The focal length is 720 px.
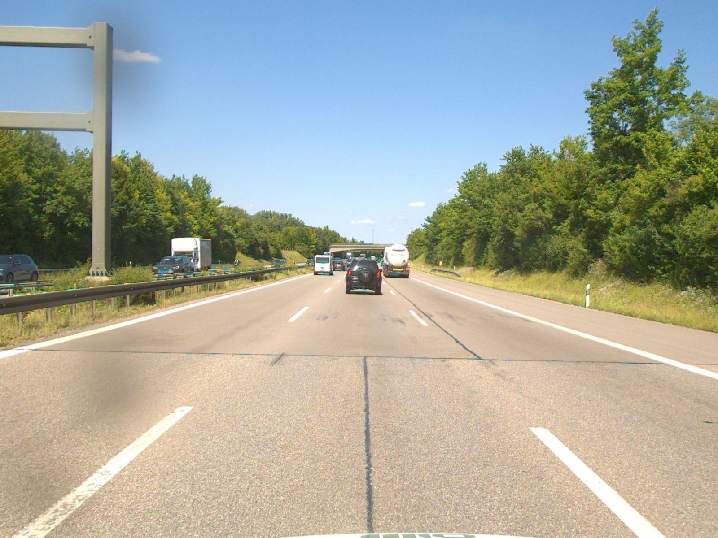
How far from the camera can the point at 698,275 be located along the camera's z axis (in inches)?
1186

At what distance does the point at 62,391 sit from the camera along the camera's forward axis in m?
8.25

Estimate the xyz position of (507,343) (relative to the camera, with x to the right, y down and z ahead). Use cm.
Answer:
(285, 137, 1382)

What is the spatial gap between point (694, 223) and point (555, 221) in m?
25.1

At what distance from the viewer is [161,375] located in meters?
9.36

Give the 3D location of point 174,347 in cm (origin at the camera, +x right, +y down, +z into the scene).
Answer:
(-308, 124, 1218)

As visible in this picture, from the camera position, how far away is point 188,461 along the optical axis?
5.51 metres

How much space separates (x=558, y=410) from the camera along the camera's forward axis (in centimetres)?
745

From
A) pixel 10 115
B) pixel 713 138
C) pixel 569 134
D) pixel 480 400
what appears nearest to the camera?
pixel 480 400

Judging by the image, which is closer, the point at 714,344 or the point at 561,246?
the point at 714,344

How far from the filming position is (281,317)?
1890 centimetres

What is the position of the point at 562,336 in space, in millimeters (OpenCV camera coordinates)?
(4445, 1401, 15690)

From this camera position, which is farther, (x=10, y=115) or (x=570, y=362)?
(x=10, y=115)

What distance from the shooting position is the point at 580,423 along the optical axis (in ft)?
22.6

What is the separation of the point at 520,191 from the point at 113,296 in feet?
164

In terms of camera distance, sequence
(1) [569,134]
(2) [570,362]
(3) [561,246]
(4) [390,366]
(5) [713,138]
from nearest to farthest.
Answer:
(4) [390,366] < (2) [570,362] < (5) [713,138] < (3) [561,246] < (1) [569,134]

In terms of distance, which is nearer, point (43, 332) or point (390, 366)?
point (390, 366)

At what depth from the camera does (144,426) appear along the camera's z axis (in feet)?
21.5

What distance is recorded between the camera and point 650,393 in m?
8.64

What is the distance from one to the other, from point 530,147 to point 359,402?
6531cm

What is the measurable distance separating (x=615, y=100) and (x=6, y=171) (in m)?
44.5

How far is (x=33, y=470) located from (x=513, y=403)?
15.7ft

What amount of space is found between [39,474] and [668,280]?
32271mm
